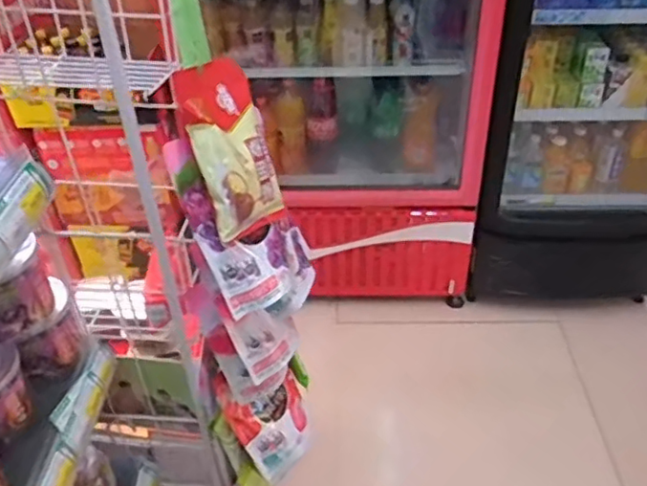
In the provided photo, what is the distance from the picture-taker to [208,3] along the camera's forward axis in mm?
1670

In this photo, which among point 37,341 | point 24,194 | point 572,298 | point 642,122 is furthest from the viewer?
point 572,298

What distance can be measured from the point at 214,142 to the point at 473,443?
1826 mm

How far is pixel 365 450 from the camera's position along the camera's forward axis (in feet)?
6.823

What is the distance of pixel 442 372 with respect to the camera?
2067 millimetres

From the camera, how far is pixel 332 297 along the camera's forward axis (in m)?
2.044

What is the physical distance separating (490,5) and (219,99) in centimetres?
119.1

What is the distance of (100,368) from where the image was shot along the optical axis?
0.700 meters

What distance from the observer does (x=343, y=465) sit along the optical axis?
2045 millimetres

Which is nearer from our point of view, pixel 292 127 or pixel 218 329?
pixel 218 329

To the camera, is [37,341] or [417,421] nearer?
[37,341]

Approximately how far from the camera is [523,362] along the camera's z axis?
2038 mm

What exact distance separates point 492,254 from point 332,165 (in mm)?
588

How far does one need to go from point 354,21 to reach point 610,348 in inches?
54.27

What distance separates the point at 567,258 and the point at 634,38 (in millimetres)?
669

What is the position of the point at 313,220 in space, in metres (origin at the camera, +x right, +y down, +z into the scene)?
(-0.029, -0.069, 1.895)

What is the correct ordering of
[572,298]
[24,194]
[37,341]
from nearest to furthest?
1. [24,194]
2. [37,341]
3. [572,298]

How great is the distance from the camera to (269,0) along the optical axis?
167.4 centimetres

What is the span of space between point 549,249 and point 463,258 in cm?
26.9

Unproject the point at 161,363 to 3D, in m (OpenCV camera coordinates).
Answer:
(-0.198, 0.147, 0.758)

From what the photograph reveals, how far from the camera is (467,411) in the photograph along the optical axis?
2077 millimetres

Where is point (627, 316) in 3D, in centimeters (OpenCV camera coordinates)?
(103.1, 24.8, 209.3)

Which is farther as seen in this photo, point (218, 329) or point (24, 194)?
point (218, 329)
